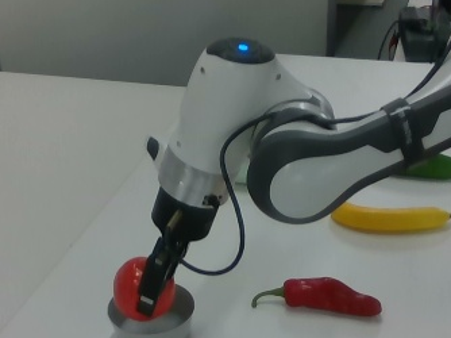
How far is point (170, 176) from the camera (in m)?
0.920
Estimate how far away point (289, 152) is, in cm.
80.0
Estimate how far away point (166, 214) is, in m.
0.951
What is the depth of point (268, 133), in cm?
84.2
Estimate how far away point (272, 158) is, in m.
0.808
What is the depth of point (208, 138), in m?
0.876
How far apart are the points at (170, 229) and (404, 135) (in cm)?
29.2
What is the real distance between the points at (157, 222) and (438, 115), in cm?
34.0
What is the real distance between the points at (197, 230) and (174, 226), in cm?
2.8
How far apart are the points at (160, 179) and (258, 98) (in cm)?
15.3
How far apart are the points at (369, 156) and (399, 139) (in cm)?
3.2
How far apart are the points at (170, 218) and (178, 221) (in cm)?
1.0
